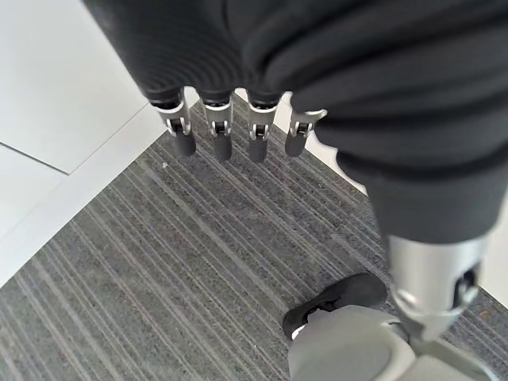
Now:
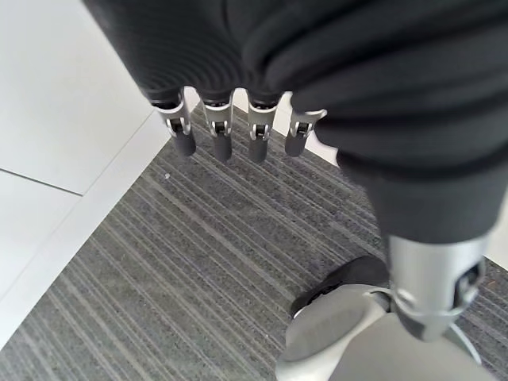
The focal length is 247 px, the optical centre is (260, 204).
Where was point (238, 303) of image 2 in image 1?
[228, 309]
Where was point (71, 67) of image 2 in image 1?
[78, 31]
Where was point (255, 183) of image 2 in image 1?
[259, 185]
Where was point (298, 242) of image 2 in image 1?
[298, 251]
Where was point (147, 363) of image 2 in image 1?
[121, 364]
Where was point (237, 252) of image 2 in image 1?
[232, 255]
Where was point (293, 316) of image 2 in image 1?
[287, 329]
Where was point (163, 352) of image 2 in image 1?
[141, 353]
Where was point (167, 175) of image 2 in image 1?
[165, 164]
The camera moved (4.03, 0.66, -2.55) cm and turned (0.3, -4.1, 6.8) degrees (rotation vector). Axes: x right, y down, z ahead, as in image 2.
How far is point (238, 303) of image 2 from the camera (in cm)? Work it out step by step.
Same point in image 1: (228, 309)
Lens distortion: small
With the camera's turn undone = (228, 309) rotated by (-0.3, 4.1, -6.8) degrees = (258, 312)
Shift in x = 258 - 238 = 20 px
Pixels from centre = 258 - 260 = -2 px
Depth = (focal length × move right - pixels from centre × move ahead) / shift = (247 × 4.03 - (-2) × (-2.55)) / 20 = (995.41 - 5.1) / 20 = 990.31 / 20 = 49.5 cm
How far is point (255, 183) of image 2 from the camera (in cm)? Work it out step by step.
Same point in image 1: (259, 185)
Lens distortion: small
With the camera's turn undone = (259, 185) rotated by (-0.3, 4.1, -6.8) degrees = (274, 185)
Shift in x = 274 - 255 = 19 px
Pixels from centre = 274 - 260 = 14 px
Depth = (focal length × move right - pixels from centre × move ahead) / shift = (247 × 4.03 - 14 × (-2.55)) / 19 = (995.41 - (-35.7)) / 19 = 1031.11 / 19 = 54.3 cm
